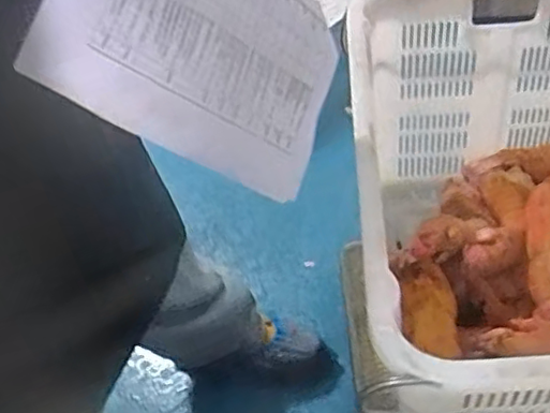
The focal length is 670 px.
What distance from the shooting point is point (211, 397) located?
1.164 meters

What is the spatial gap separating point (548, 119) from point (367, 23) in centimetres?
38.6

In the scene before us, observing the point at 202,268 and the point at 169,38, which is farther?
the point at 202,268

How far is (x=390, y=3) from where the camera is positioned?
1.039 m

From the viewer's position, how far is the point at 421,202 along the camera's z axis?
117.4cm

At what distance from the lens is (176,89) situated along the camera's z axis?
25.50 inches

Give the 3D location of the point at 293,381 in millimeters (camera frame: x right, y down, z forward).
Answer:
(33, 302, 1127)

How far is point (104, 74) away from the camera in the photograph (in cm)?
62.3

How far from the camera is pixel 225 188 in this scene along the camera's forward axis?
1.433 metres

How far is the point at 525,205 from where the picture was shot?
1.008m

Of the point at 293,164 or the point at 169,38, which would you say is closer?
the point at 169,38

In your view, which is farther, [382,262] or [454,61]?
[454,61]

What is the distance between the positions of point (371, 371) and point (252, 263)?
44.3 cm

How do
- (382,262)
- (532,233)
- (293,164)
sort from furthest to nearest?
(532,233) > (293,164) > (382,262)

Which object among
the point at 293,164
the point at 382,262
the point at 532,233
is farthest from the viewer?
the point at 532,233

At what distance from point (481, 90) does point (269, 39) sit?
0.549 m

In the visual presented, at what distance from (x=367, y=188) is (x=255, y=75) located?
0.164 meters

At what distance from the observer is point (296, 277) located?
131.8cm

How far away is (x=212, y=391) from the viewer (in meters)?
1.167

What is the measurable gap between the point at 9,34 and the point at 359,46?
0.488 m

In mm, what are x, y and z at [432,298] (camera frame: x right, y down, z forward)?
(220, 128, 907)

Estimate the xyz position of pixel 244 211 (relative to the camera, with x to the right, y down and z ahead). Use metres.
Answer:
(-0.058, 0.016, 1.402)

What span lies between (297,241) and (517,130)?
0.465m
